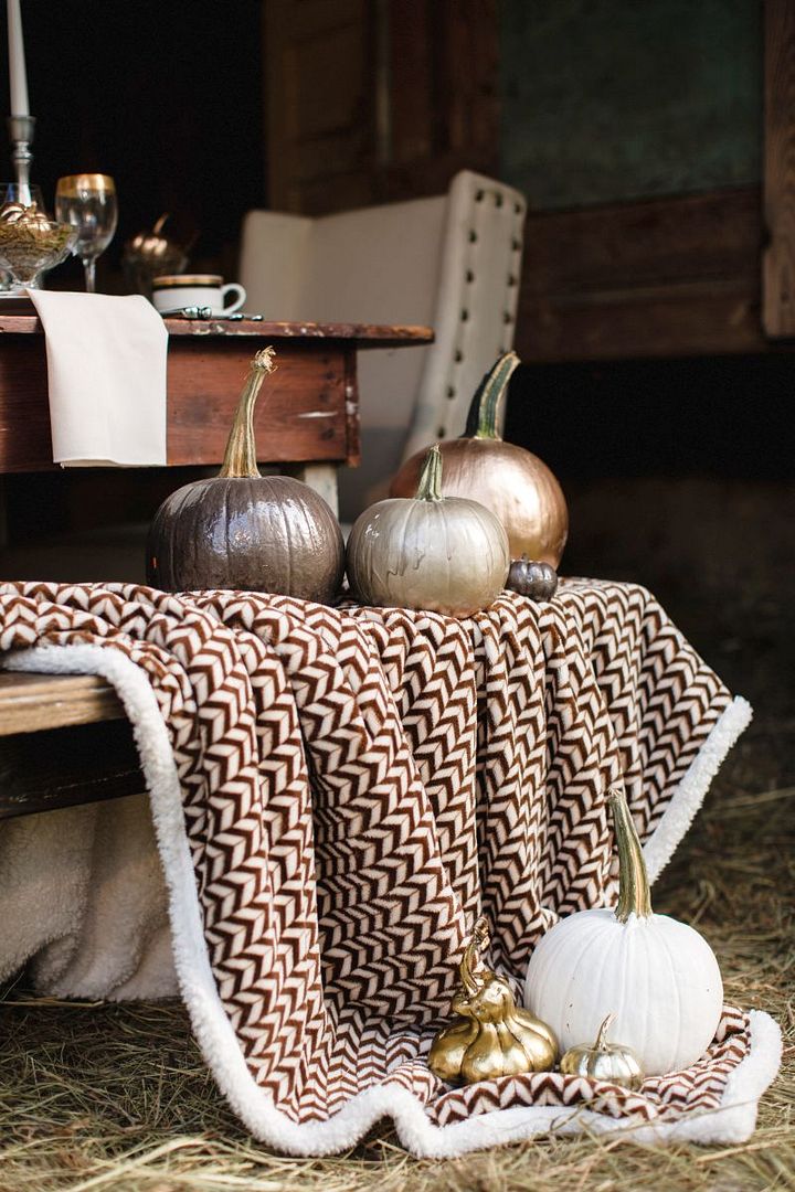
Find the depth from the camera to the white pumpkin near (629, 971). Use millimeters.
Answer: Around 1897 millimeters
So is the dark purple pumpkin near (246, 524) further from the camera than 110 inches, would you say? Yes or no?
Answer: No
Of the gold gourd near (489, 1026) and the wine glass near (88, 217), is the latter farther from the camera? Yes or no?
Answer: Yes
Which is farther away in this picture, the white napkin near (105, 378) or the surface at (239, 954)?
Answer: The white napkin near (105, 378)
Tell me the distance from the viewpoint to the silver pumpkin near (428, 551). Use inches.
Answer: Around 80.4 inches
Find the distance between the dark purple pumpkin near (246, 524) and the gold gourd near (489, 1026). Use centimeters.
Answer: Around 56.1 centimeters
